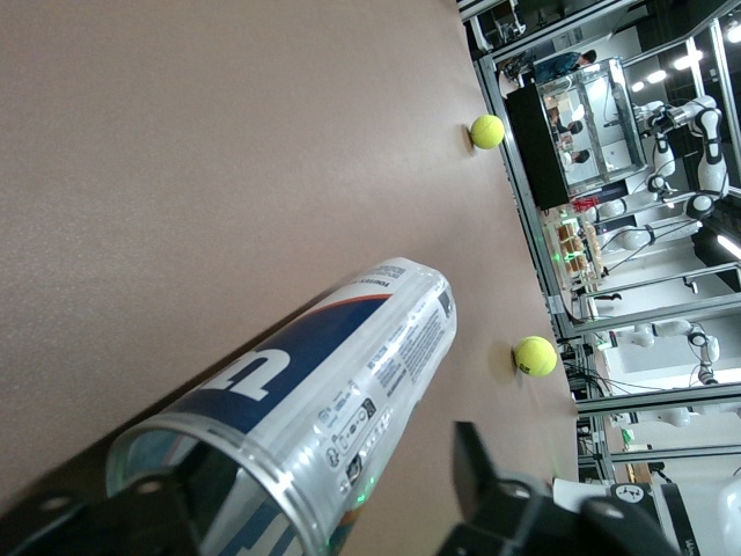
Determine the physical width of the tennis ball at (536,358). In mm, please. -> ~65 millimeters
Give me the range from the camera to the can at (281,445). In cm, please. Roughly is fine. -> ~13 centimeters
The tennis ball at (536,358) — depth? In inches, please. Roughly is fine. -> ~28 inches
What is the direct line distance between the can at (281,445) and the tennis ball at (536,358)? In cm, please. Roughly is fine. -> ~66 centimeters
